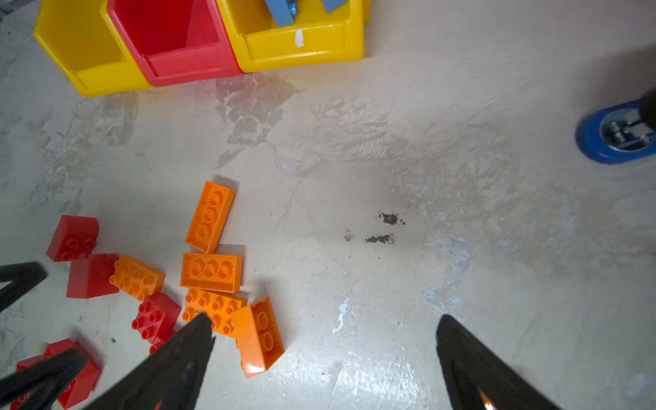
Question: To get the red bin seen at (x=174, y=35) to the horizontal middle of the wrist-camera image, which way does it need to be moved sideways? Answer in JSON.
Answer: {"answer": "right"}

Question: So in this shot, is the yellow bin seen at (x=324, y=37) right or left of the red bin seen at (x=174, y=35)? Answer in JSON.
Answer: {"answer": "right"}

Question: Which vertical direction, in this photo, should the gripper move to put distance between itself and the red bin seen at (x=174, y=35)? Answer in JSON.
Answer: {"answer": "down"}

